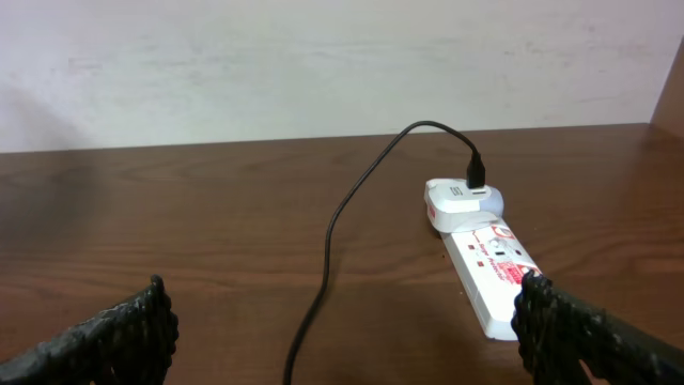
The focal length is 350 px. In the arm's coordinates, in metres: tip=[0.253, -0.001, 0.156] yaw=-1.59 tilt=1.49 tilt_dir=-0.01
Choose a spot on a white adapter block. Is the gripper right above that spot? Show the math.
White adapter block: pixel (493, 261)
Going straight down, the gripper lands: below the image
Error right in the image ≈ 0.123 m
Error up in the image ≈ 0.165 m
Image right, in the arm's axes = (cos(yaw), sin(yaw)) = (cos(-1.59), sin(-1.59)) = (-0.019, -1.000)
Image up, in the arm's axes = (-sin(yaw), cos(yaw)) = (1.000, -0.019)
Move = error right · image right + error up · image up = 0.123 · (-0.019, -1.000) + 0.165 · (1.000, -0.019) = (0.163, -0.126) m
Goal = tip + move = (0.253, -0.001) + (0.163, -0.126) = (0.416, -0.127) m
Length of the move = √(0.163² + (-0.126)²) = 0.206 m
Lined up (within 0.02 m)? 0.206 ≥ 0.02, so no
